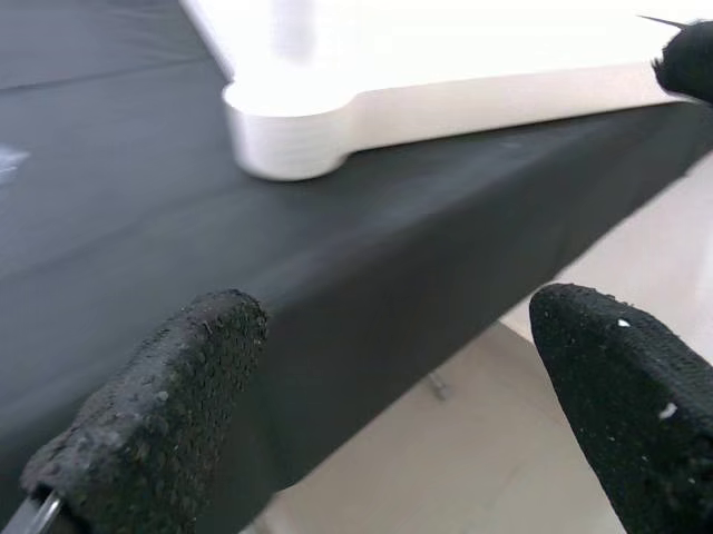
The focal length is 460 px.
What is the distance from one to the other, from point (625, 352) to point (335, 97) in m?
0.21

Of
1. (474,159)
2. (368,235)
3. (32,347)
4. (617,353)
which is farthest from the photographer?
(474,159)

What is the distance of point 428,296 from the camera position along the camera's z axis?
0.847ft

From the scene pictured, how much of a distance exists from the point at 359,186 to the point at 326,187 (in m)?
0.02

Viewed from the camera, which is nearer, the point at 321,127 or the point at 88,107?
the point at 321,127

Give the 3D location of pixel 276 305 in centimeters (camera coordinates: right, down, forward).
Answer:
(-3.7, 1.8, 20.3)

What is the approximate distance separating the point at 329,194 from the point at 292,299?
77 millimetres

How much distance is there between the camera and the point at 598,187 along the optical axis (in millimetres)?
340

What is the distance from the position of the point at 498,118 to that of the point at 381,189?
0.359 ft

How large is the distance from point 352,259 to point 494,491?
76.2cm

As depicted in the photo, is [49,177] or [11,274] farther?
[49,177]

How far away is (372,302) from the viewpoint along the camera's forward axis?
0.760 feet

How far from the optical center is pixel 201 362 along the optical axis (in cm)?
7.2

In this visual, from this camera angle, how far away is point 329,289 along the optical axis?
0.21 metres

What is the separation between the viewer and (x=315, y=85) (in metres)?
0.23

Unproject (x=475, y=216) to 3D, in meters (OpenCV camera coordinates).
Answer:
(0.065, -0.028, 0.258)

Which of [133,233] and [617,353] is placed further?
[133,233]

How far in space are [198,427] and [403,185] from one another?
213 mm

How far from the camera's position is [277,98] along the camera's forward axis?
0.24m

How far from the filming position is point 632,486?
68 millimetres

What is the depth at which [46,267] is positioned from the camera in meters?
0.21

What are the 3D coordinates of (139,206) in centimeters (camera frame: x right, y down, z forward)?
(-12.3, -3.3, 25.2)

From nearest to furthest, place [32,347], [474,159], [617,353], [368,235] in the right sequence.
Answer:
[617,353], [32,347], [368,235], [474,159]
